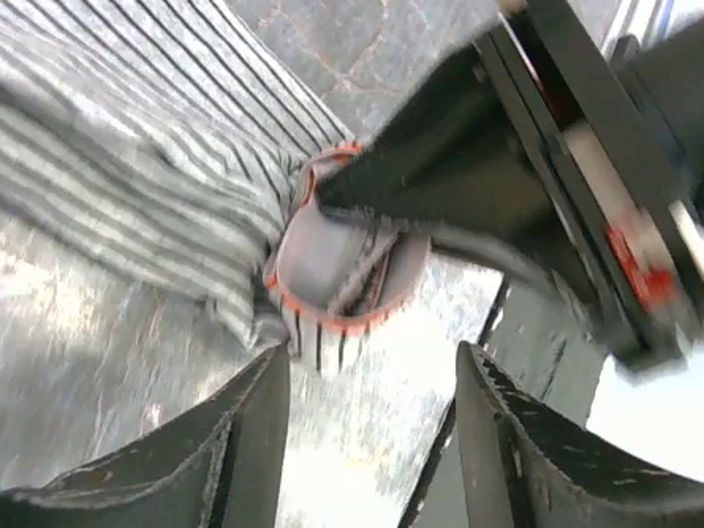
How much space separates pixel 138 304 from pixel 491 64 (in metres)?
0.126

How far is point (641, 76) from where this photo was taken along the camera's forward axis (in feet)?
0.496

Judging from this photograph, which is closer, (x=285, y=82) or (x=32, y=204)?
(x=32, y=204)

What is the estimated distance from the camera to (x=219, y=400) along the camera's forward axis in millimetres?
108

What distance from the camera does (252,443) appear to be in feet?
0.338

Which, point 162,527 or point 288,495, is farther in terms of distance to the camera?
point 288,495

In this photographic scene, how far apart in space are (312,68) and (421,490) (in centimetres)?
18.6

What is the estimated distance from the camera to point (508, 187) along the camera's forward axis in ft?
0.560

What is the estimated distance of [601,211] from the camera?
14.1 cm

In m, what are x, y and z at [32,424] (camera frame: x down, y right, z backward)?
(0.043, -0.086, -0.169)

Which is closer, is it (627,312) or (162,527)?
(162,527)

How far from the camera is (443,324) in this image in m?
0.292

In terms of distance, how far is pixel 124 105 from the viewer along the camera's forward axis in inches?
7.20

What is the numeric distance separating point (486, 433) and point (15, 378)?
129 millimetres

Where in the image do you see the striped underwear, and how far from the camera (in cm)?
[87,109], 17.2 cm

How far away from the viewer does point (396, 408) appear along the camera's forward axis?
0.266m

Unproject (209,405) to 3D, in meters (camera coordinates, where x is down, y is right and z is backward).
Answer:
(0.024, -0.024, -0.105)

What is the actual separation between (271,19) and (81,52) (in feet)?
0.254
